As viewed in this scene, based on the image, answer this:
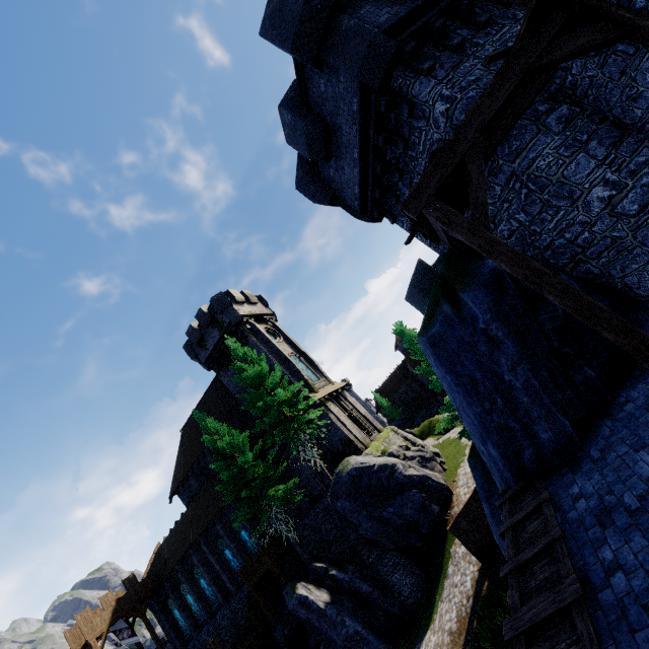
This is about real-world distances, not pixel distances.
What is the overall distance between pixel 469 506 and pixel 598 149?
16.7 metres

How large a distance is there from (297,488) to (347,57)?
1039 inches

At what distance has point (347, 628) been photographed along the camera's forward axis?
18.5 metres

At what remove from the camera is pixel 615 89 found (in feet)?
18.6

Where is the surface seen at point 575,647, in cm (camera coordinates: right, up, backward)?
(250, -322, -323)

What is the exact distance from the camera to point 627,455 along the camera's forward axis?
15.5 feet

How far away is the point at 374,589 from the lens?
20.3 metres

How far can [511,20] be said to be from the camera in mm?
7617

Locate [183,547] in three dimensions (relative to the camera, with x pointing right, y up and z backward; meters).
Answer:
(-13.77, -21.67, -31.59)

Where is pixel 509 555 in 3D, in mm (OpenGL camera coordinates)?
(2923, -3644, -5125)

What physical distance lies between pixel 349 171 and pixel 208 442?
842 inches

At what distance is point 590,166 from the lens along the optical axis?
6.00 m

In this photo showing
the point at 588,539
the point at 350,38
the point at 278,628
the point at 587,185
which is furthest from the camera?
the point at 278,628

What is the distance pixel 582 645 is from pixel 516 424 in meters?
3.62

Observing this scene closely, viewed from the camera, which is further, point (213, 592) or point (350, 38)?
point (213, 592)

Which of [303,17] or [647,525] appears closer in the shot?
[647,525]

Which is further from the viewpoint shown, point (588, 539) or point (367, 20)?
point (367, 20)

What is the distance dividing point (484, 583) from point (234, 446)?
16895 mm

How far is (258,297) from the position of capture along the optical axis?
123ft

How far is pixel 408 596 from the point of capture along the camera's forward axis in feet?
65.1

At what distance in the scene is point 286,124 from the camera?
1043 cm

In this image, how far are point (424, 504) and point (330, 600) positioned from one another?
8.17 metres

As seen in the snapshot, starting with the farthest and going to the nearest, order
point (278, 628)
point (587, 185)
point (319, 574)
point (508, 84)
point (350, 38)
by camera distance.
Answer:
point (278, 628) → point (319, 574) → point (350, 38) → point (587, 185) → point (508, 84)
